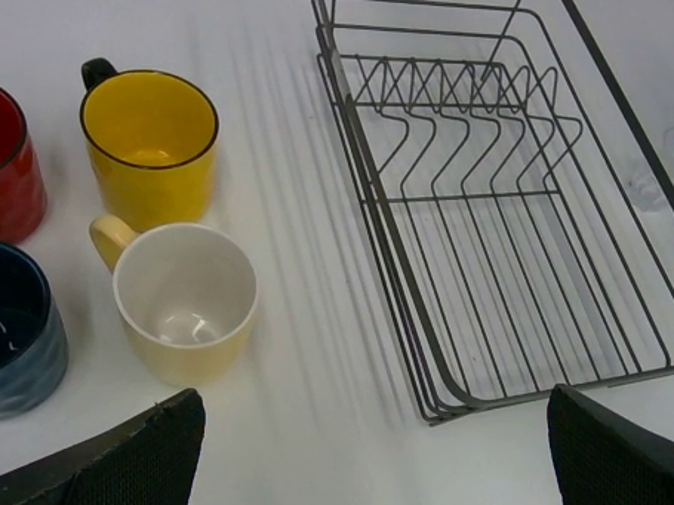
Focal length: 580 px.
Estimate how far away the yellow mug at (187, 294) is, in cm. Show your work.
Actual span ~ 10.2 cm
Edge pixels: (163, 226), (217, 377)
Span in the image = sqrt((217 - 163)**2 + (377 - 226)**2) = 160 px
Depth = focal length * actual span / span in the image = 580 * 10.2 / 160 = 37.0 cm
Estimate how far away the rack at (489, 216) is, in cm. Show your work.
Actual span ~ 25.4 cm
Edge pixels: (358, 209), (642, 130)
Span in the image = sqrt((642 - 358)**2 + (209 - 130)**2) = 295 px
Depth = focal length * actual span / span in the image = 580 * 25.4 / 295 = 49.9 cm
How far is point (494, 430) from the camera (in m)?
0.456
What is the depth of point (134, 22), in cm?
53.0
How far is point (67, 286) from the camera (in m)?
0.412
